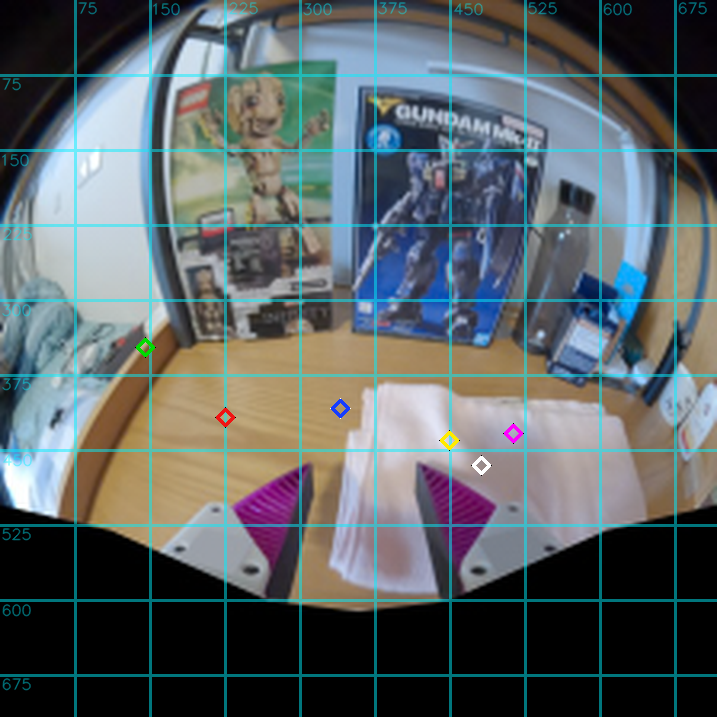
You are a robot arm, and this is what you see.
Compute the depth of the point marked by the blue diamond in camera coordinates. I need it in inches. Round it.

11

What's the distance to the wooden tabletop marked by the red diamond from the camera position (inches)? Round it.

10

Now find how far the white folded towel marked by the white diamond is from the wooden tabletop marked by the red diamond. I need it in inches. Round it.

10

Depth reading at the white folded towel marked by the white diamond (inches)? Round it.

8

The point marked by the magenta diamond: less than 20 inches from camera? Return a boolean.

true

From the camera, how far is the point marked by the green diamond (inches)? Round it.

11

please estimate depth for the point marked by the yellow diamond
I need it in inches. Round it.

9

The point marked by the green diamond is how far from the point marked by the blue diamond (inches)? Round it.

11

